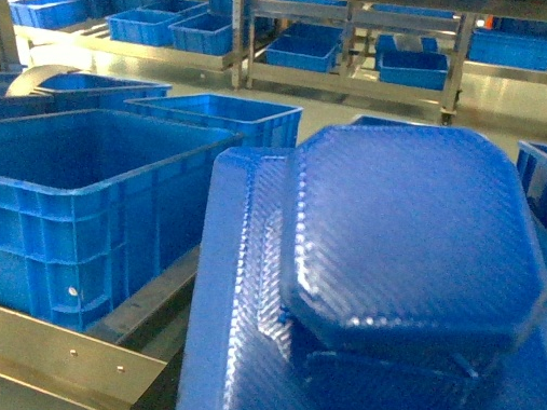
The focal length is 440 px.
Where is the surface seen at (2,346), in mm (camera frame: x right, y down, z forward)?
(-280, 148, 469)

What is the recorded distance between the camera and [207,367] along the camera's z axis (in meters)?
0.07

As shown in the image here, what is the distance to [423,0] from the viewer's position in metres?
0.99

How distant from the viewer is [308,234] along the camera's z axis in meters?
0.06

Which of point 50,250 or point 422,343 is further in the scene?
point 50,250

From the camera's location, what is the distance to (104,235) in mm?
468

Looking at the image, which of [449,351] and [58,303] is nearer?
[449,351]

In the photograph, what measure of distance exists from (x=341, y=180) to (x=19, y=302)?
52.3 centimetres

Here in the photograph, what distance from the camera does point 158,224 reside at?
558mm

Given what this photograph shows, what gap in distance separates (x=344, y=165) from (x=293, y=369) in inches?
1.26

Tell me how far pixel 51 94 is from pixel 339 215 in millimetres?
1029

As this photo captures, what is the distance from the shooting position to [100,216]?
1.493ft

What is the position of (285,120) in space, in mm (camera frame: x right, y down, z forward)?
(32, -216, 1119)

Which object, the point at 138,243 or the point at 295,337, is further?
the point at 138,243

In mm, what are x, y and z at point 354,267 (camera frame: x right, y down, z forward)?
(11, 9, 59)

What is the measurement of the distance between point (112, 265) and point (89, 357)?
0.10 meters

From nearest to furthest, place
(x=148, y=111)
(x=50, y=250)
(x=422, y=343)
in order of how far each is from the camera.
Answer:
(x=422, y=343) < (x=50, y=250) < (x=148, y=111)

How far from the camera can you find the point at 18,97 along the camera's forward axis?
2.889 ft

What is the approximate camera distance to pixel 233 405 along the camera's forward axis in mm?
60

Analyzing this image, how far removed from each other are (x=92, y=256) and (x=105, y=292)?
0.173 ft

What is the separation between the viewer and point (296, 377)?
0.06 m

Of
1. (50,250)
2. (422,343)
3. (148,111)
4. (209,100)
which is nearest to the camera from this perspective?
(422,343)

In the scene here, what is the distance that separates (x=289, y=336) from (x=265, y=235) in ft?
0.06
